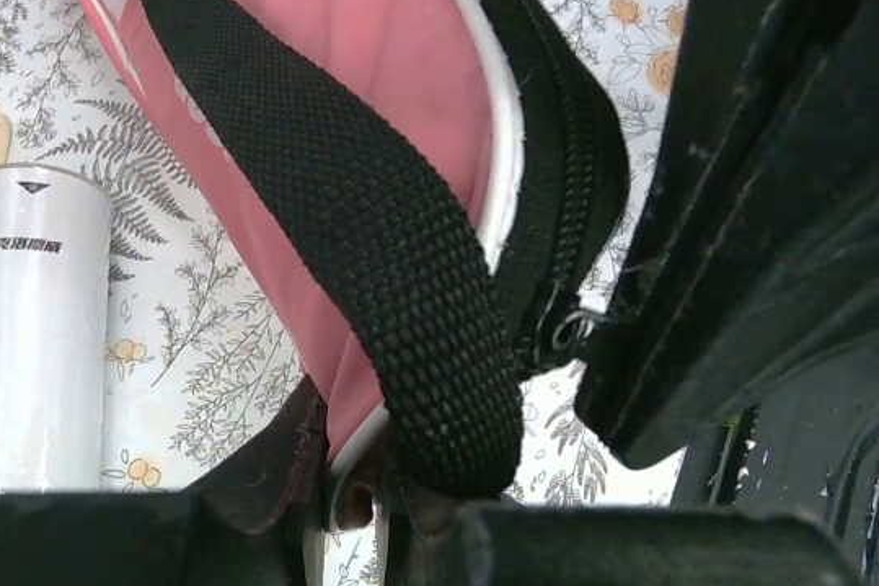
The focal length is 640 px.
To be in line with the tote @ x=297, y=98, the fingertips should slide 0.3 inches left.
